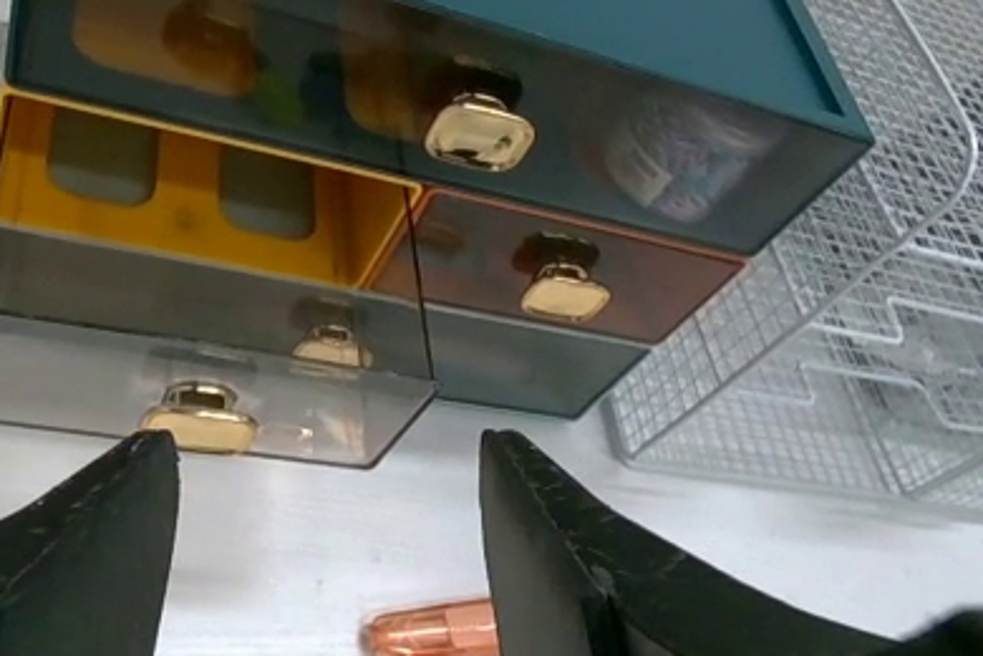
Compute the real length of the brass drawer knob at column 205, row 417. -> 3 cm
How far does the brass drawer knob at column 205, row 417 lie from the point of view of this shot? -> 32 cm
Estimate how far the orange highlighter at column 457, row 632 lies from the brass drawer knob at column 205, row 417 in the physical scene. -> 19 cm
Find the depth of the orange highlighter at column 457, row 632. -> 45 cm
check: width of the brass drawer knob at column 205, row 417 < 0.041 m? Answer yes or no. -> yes
